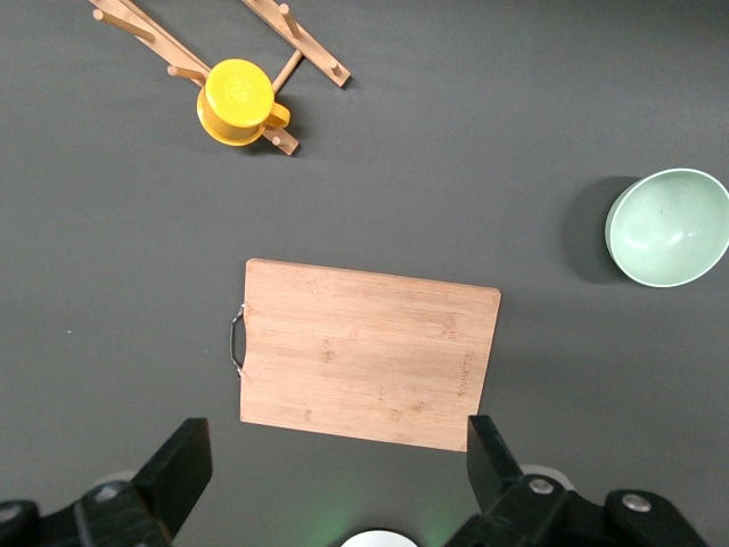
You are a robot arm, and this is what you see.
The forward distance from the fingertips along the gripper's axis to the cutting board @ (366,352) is 0.427m.
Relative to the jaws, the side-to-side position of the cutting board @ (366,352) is 0.007m to the right.
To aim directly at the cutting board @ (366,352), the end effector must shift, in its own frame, down.
